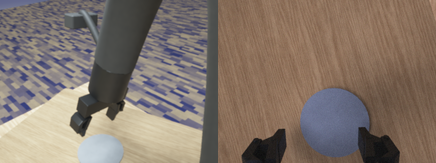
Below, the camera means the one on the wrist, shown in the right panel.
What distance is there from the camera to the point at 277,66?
274 mm

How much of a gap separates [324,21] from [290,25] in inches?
2.10

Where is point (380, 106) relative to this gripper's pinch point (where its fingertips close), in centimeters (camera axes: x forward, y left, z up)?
(7.0, -8.0, 2.2)

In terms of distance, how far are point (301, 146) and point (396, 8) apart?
243 millimetres

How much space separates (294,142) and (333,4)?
0.708ft

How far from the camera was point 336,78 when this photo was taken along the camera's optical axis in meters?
0.260

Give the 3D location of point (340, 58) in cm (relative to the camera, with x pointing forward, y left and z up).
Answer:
(25.9, -1.9, 3.3)

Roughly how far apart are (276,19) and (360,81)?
0.519ft

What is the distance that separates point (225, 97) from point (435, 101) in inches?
12.39

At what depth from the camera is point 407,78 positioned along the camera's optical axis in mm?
246

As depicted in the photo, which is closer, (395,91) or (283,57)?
(395,91)

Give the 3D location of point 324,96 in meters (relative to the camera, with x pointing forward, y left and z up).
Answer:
(0.259, 0.004, -0.023)

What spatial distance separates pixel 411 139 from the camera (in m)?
0.246

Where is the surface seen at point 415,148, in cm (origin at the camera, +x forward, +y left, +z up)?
(24.6, -12.1, -9.3)

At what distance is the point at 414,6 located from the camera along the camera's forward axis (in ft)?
0.797

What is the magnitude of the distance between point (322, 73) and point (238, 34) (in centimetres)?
14.9

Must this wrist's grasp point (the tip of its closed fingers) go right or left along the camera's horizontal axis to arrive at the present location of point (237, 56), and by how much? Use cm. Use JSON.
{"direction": "left", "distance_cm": 13.7}

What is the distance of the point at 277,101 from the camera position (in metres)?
0.275

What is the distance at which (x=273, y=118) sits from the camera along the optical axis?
0.276 m

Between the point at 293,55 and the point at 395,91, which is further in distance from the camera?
the point at 293,55

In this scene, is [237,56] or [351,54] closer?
[351,54]

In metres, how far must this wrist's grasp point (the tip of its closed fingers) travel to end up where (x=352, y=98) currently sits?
0.088

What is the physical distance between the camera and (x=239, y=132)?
0.935 feet

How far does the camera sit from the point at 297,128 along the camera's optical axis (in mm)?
270
